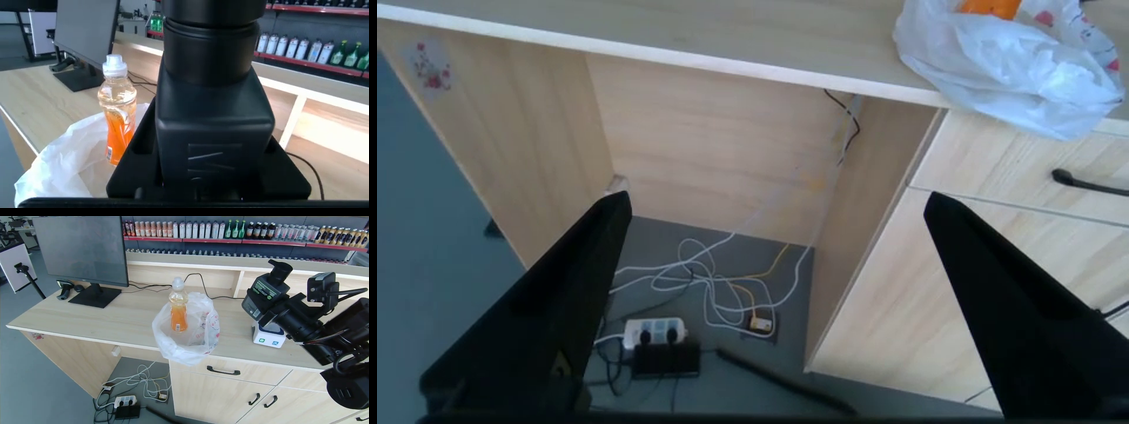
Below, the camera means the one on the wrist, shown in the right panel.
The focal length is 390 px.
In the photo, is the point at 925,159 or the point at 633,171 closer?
the point at 925,159

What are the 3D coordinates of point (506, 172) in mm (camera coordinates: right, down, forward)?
(-503, -94, 797)

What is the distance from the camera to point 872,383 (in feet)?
3.536

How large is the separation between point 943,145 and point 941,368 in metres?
0.679

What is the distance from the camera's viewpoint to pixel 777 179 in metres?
1.172

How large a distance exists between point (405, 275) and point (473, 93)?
91.6cm

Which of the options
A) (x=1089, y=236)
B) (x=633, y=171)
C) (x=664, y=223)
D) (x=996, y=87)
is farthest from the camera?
(x=664, y=223)

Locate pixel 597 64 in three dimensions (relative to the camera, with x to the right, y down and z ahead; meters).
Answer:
(-0.390, -0.386, 0.984)

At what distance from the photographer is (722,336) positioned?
1183mm

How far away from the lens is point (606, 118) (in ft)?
3.615

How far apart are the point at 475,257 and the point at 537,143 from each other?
67.0 cm

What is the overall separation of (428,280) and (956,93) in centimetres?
151.7

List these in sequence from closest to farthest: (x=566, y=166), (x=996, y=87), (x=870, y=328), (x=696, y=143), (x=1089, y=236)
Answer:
(x=996, y=87)
(x=1089, y=236)
(x=870, y=328)
(x=566, y=166)
(x=696, y=143)

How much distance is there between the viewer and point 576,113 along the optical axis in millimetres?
987

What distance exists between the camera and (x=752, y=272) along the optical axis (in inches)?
51.32

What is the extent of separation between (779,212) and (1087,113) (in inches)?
36.56

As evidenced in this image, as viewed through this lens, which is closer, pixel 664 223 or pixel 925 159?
pixel 925 159

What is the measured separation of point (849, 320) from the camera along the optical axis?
0.843m

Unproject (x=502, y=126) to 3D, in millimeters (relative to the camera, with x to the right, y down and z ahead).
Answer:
(-486, -179, 759)

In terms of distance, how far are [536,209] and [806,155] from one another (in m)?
0.694

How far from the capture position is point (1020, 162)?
0.485 m

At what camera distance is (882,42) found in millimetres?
504
